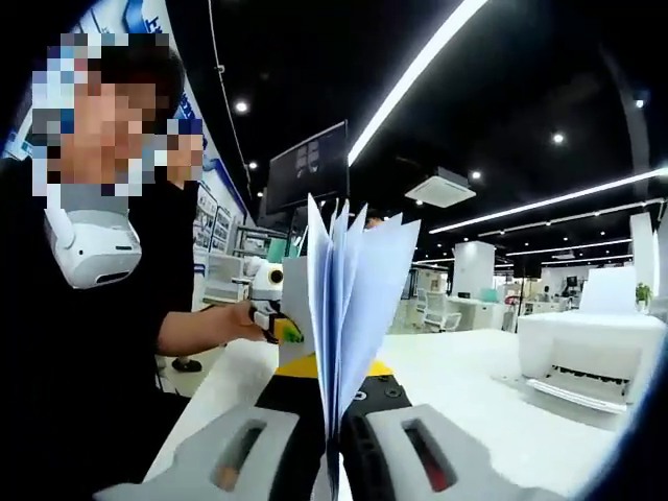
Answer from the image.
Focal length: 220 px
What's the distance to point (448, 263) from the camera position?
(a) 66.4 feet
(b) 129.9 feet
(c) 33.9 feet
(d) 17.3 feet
d
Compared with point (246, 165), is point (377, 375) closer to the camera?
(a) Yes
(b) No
a
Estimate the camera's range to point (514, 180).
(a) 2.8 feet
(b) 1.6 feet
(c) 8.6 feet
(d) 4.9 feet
c
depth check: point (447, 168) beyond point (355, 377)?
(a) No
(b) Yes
b
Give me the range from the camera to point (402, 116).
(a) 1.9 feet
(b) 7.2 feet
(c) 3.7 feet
b
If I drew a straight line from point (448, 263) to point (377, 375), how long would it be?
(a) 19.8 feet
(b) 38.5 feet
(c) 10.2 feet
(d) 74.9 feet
a
